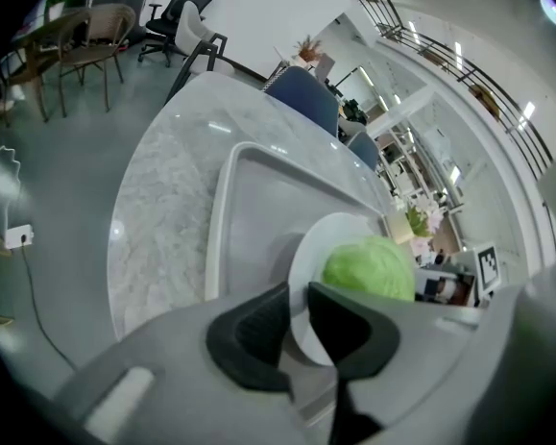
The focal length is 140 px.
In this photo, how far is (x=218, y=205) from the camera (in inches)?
4.07

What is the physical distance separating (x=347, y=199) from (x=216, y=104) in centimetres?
27.0

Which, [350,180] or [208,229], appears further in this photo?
[350,180]

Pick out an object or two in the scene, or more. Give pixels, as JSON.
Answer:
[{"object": "cabbage", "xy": [370, 269]}, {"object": "dish", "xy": [312, 257]}]

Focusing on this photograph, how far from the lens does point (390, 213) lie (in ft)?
1.531

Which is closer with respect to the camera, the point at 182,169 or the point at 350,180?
the point at 182,169

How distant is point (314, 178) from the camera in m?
0.192

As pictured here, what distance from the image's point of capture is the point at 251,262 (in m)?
0.115

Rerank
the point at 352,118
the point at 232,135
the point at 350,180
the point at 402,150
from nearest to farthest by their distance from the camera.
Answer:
the point at 232,135 < the point at 350,180 < the point at 402,150 < the point at 352,118

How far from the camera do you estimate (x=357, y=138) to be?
23.73 inches

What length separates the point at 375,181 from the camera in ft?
2.087

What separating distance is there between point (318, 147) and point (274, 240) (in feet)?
0.945

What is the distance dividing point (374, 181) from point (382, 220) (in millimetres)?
386

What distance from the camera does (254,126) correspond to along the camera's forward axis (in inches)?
7.98

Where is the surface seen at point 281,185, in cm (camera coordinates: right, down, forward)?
(0.4, -4.3, 16.6)

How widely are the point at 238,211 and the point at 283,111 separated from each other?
0.302 metres

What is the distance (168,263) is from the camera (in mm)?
93

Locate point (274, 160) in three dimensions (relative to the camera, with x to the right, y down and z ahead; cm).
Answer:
(-0.5, -7.1, 15.6)
